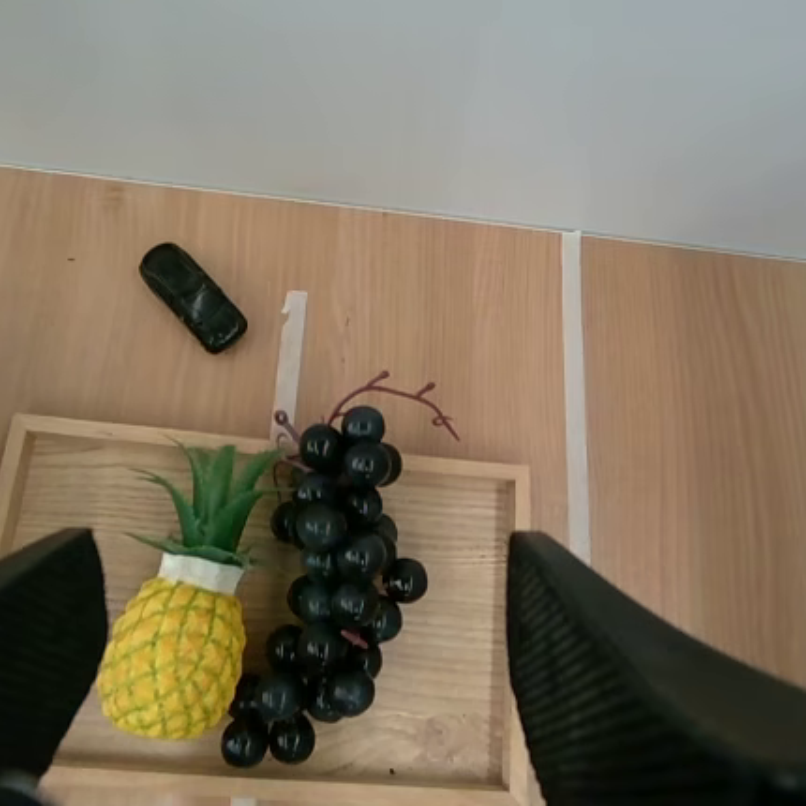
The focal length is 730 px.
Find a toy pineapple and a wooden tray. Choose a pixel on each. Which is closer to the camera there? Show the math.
Toy pineapple: at (171, 660), depth: about 29.2 cm
Wooden tray: at (439, 739), depth: about 34.8 cm
Comparison: 29.2 < 34.8
Answer: toy pineapple
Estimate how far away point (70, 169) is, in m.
0.426
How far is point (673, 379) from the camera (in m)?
0.430
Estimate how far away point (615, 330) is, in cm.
43.6
